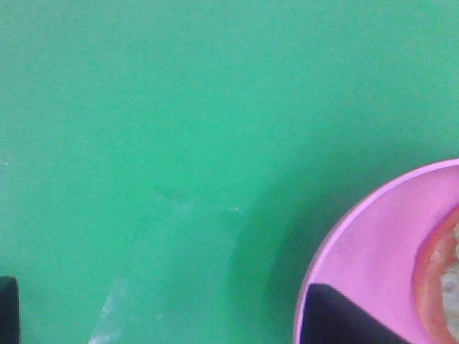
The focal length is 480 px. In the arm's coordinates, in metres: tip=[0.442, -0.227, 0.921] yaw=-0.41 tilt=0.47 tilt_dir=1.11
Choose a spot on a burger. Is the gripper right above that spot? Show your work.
Burger: at (451, 293)
Going straight down, the gripper lands at: (151, 271)
Offset right in the picture ≈ 0.143 m
Offset up in the picture ≈ -0.006 m
Picture right, in the arm's axes = (cos(yaw), sin(yaw)) = (cos(-0.41), sin(-0.41)) = (0.917, -0.399)
Picture up, in the arm's axes = (-sin(yaw), cos(yaw)) = (0.399, 0.917)
Move = offset right * picture right + offset up * picture up = 0.143 * (0.917, -0.399) + (-0.006) * (0.399, 0.917) = (0.129, -0.063) m
Goal = tip + move = (0.442, -0.227) + (0.129, -0.063) = (0.571, -0.290) m
Length of the move = sqrt(0.129^2 + (-0.063)^2) = 0.144 m
Lined up (within 0.02 m)? 0.144 >= 0.02, so no
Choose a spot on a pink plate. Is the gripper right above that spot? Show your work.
Pink plate: at (376, 256)
Going straight down, the gripper lands at: (151, 271)
Offset right in the picture ≈ 0.131 m
Offset up in the picture ≈ 0.010 m
Picture right, in the arm's axes = (cos(yaw), sin(yaw)) = (cos(-0.41), sin(-0.41)) = (0.917, -0.399)
Picture up, in the arm's axes = (-sin(yaw), cos(yaw)) = (0.399, 0.917)
Move = offset right * picture right + offset up * picture up = 0.131 * (0.917, -0.399) + 0.010 * (0.399, 0.917) = (0.124, -0.043) m
Goal = tip + move = (0.442, -0.227) + (0.124, -0.043) = (0.566, -0.270) m
Length of the move = sqrt(0.124^2 + (-0.043)^2) = 0.131 m
Lined up (within 0.02 m)? 0.131 >= 0.02, so no
